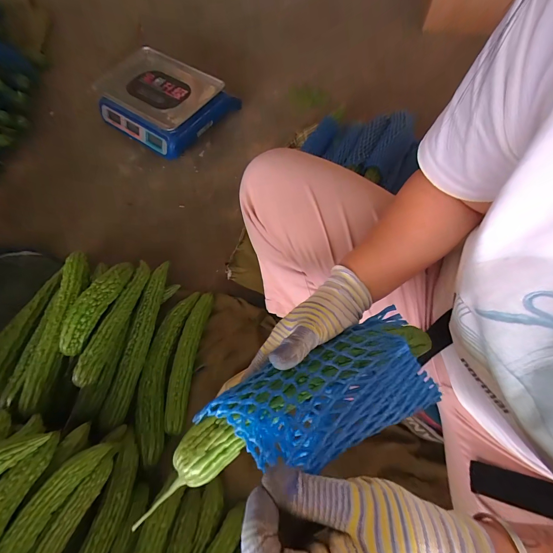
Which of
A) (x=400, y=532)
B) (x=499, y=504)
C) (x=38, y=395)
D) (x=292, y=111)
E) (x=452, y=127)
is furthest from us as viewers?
(x=292, y=111)

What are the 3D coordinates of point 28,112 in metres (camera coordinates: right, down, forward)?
(-0.731, -0.482, 0.875)

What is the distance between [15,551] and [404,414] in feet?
1.697

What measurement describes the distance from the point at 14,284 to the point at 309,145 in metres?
0.811

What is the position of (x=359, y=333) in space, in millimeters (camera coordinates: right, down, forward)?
(81, 55, 291)

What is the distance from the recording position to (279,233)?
421 millimetres

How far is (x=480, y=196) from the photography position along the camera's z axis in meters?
0.288

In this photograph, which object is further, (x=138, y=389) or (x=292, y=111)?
(x=292, y=111)

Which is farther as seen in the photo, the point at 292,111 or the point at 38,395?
the point at 292,111

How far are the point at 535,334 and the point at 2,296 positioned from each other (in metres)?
0.953

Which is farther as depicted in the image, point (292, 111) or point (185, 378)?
point (292, 111)

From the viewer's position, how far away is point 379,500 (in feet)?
0.567

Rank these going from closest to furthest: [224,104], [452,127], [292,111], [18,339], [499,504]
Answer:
[452,127] < [499,504] < [18,339] < [224,104] < [292,111]

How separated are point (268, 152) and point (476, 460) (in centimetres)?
46.7

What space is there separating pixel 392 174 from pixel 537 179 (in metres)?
0.558

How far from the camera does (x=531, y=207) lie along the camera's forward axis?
0.183 meters

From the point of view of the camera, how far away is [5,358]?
55.5 cm

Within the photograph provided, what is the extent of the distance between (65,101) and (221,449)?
1173 mm

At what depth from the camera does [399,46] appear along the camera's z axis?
1.192 metres

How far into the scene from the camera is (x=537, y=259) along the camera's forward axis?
0.623 ft

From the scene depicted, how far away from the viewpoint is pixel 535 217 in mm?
184

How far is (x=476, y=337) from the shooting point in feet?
0.823

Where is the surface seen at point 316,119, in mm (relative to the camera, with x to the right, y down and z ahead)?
(126, -503, 955)
